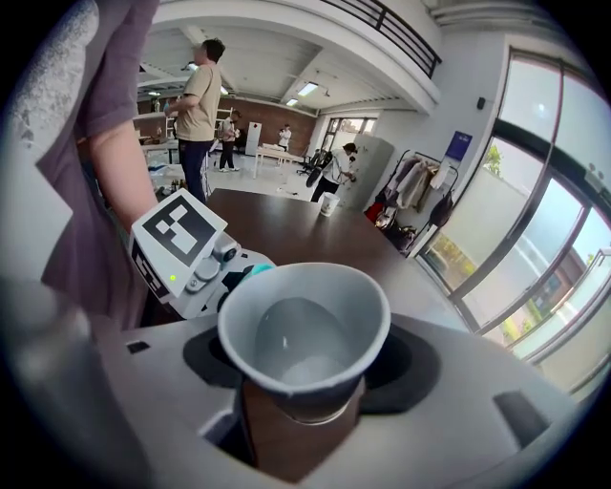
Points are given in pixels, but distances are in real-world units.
Query: For the log: distance between the spot at 325,126 and the spot at 269,171?
Result: About 3.52 m.
Query: Please determine whether the spot at 325,126 is closer to the camera than the spot at 381,132.
Result: Nope.
Query: Let me know the depth of the spot at 267,108.
Result: About 4.83 m.
Query: which one is more distant the spot at 416,257 or the spot at 269,171
Result: The spot at 269,171.
Query: Tell me the distance between the camera and the spot at 360,165.
Result: About 2.75 m.
Query: What's the range from the camera to the spot at 383,125?
Result: About 2.55 m.
